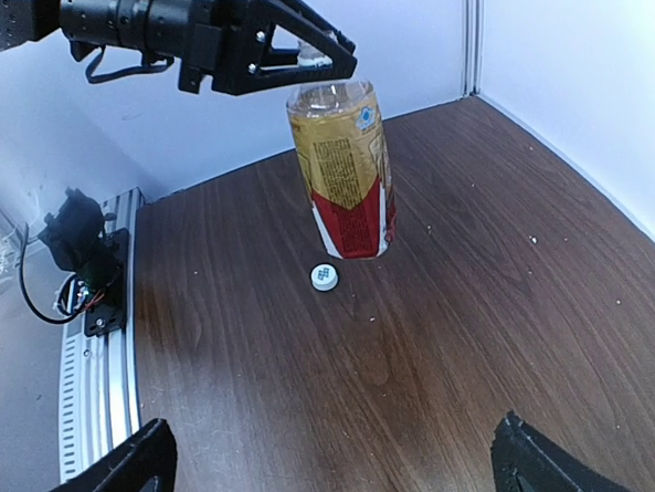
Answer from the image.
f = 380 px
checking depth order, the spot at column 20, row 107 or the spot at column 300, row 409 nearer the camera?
The spot at column 300, row 409.

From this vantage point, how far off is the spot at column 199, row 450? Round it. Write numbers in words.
Thirty-three centimetres.

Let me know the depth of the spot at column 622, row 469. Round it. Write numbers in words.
Twenty-four centimetres.

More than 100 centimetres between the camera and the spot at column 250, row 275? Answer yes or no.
No.

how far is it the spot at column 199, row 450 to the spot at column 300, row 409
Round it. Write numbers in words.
Twelve centimetres.

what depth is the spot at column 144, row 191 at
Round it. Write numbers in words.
Sixty-seven centimetres.

